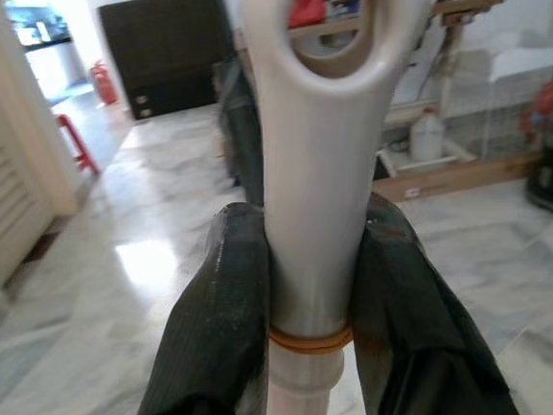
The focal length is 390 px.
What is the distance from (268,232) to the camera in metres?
0.078

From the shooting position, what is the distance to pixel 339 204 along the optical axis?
71 mm

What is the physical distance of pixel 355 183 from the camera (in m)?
0.070

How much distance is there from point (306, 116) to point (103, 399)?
3.600 feet

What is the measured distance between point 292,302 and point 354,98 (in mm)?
43

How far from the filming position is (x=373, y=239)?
0.080 metres

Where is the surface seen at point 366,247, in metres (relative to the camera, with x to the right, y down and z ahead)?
(0.019, 0.008, 0.081)

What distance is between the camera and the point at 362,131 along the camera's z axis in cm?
6.4

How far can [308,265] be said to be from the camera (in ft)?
0.253

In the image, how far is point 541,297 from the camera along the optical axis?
1.009 metres

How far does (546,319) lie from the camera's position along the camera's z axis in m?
0.956

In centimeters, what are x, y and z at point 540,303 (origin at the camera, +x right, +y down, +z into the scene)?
(67.1, 24.4, 99.6)

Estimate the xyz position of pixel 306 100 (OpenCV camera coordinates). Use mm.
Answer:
(5, -17, 60)

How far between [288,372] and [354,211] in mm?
46

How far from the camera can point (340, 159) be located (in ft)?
0.216

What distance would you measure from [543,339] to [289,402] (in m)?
1.058

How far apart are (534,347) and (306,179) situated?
3.543ft

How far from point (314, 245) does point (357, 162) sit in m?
0.018
